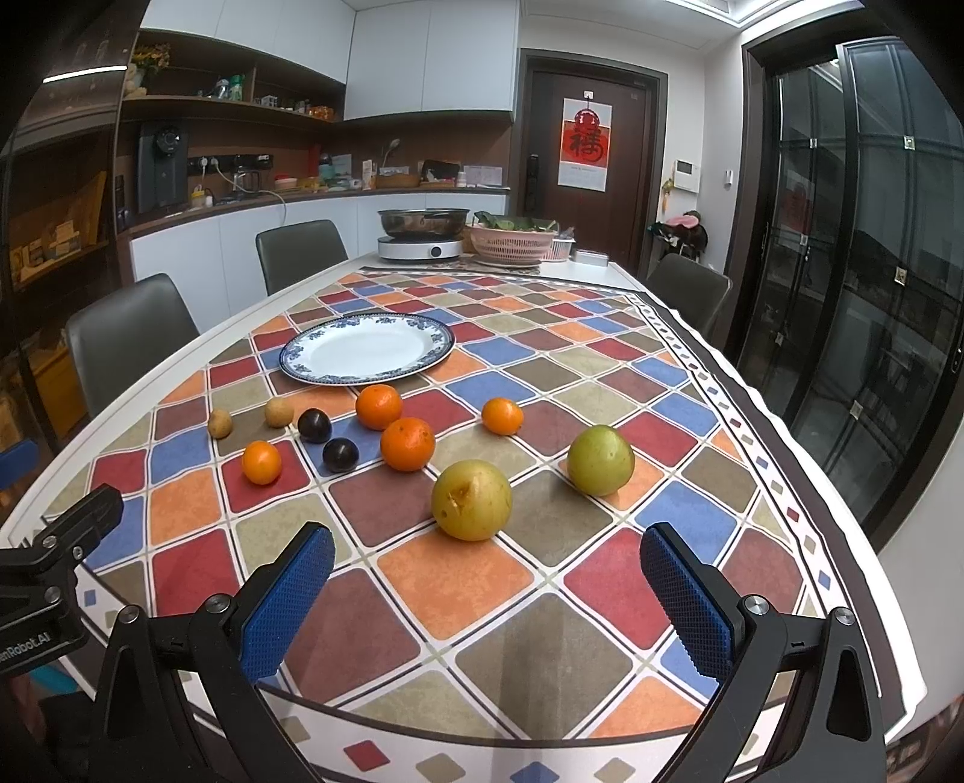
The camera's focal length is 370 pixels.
Of the yellow-green fruit at (470, 493) and the blue-rimmed white plate, the camera is farther from the blue-rimmed white plate.
The yellow-green fruit at (470, 493) is roughly 4.5 centimetres across.
